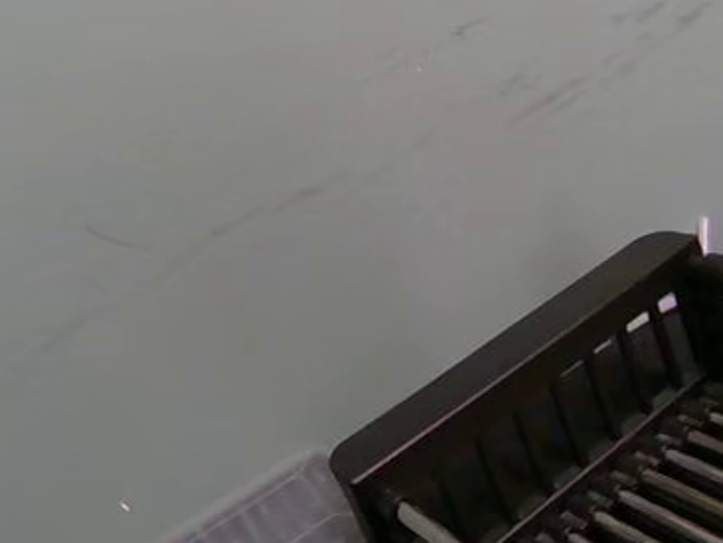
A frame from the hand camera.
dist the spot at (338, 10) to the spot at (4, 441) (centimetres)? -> 28.0 centimetres.
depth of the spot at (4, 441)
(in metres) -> 0.405 metres.
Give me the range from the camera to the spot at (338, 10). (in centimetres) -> 39.9 centimetres.
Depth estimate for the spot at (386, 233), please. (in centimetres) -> 44.1 centimetres.
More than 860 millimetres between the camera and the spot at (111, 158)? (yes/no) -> No.
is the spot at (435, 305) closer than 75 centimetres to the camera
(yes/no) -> Yes.
